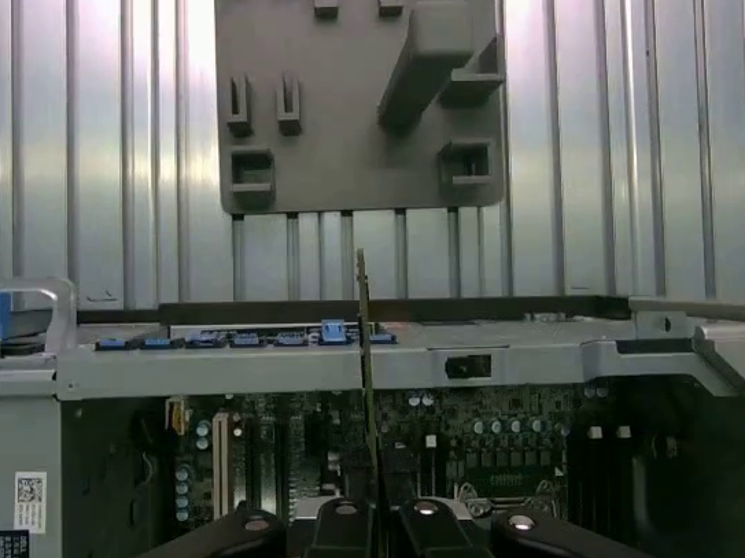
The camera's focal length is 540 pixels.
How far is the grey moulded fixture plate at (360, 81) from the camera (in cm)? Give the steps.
Real size ~ 20.0 cm
Opposite edges: (217, 71), (501, 64)
Apparent size = sqrt((501 - 217)**2 + (71 - 64)**2) = 284 px
Distance = focal length * real size / apparent size = 540 * 20.0 / 284 = 38.0 cm
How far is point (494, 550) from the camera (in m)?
0.107
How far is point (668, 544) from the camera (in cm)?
34.9
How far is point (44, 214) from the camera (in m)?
0.391
